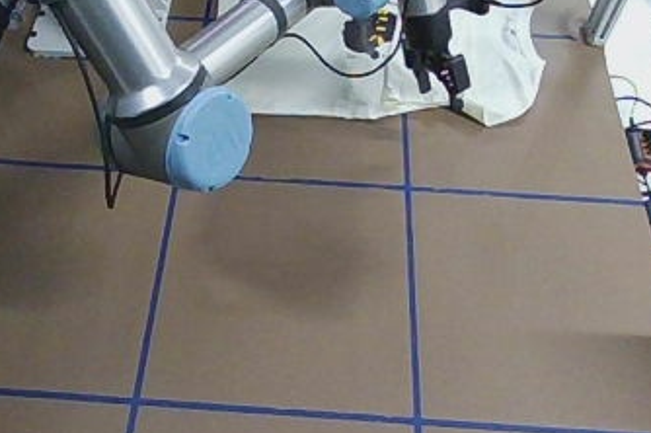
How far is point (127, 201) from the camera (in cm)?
121.9
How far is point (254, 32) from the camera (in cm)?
100.2
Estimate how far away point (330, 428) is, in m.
1.001
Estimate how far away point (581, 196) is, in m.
1.226
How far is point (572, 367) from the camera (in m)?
1.053
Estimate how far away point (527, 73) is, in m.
1.391
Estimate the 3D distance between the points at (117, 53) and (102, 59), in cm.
1.9
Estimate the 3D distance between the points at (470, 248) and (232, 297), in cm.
39.3
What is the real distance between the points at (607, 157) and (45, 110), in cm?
101.9
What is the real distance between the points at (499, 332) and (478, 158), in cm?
33.1
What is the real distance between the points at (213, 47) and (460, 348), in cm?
56.3
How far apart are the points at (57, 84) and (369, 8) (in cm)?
66.7
